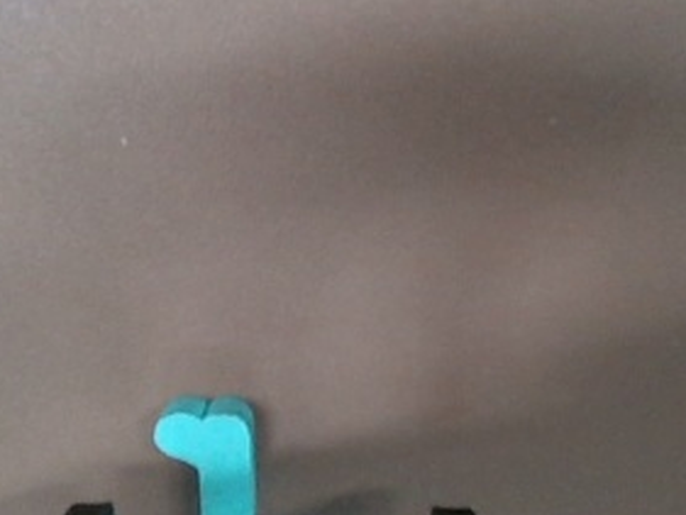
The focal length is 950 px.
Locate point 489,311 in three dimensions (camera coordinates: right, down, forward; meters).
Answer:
(0.026, 0.009, 0.166)

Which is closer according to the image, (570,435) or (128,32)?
(128,32)

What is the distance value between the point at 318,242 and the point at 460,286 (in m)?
0.026

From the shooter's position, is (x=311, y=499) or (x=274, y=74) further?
(x=311, y=499)

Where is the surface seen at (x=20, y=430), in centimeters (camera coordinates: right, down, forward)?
(-5.8, 3.1, 17.2)

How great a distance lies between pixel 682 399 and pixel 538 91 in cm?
6.2

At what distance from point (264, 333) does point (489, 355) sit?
1.56 inches

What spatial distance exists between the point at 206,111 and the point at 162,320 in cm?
3.8

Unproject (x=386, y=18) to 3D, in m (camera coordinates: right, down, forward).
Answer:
(0.007, -0.039, 0.152)

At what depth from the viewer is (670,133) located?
0.157m

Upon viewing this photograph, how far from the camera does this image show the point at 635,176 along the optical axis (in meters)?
0.159

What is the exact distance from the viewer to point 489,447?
0.568 feet

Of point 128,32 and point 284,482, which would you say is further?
point 284,482

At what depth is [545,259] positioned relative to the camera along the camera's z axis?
163 millimetres

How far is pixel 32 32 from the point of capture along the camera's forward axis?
15.2cm

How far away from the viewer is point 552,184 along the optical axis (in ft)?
0.523

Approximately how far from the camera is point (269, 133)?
0.515 feet

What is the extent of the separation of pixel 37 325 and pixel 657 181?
0.110 meters

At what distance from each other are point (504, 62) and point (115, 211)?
0.070 meters

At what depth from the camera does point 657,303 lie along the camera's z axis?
0.165 meters

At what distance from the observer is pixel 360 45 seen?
15.3cm
